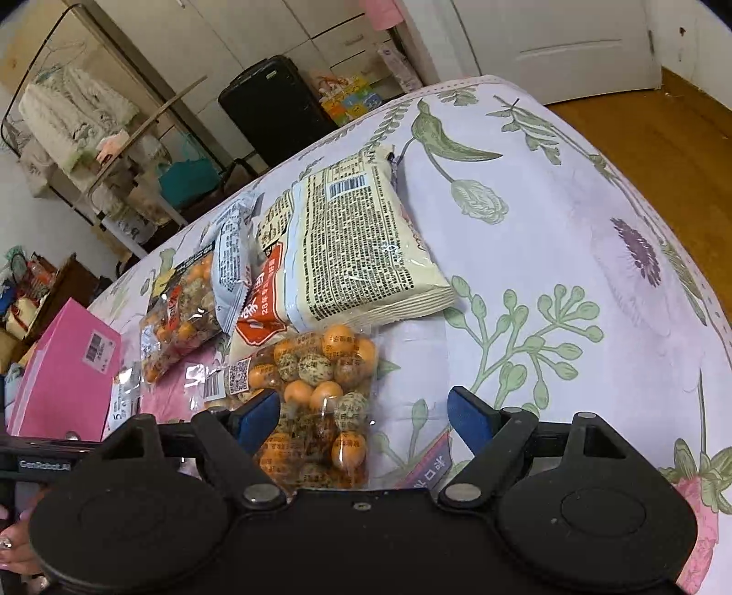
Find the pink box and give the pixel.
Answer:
(64, 371)

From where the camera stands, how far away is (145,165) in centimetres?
129.8

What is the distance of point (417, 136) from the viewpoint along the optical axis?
0.914 feet

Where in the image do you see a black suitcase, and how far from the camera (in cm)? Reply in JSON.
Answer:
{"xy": [270, 110], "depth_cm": 128.6}

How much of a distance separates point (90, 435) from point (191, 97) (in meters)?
1.686

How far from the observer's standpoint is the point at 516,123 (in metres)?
0.233

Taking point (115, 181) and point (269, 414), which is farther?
point (115, 181)

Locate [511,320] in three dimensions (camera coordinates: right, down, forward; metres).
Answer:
(0.073, 0.000, 0.153)

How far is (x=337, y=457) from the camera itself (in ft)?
0.440

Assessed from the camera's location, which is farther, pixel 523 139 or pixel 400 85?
pixel 400 85

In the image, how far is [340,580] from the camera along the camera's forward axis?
38mm

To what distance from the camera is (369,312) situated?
17.0cm

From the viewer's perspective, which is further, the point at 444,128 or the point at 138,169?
the point at 138,169

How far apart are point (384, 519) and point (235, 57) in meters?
1.831

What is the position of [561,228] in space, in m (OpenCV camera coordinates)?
(0.113, -0.051, 0.162)

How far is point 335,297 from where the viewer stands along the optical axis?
170 millimetres

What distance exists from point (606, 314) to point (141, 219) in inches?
79.35

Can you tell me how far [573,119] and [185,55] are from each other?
1700mm

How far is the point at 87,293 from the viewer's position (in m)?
1.232
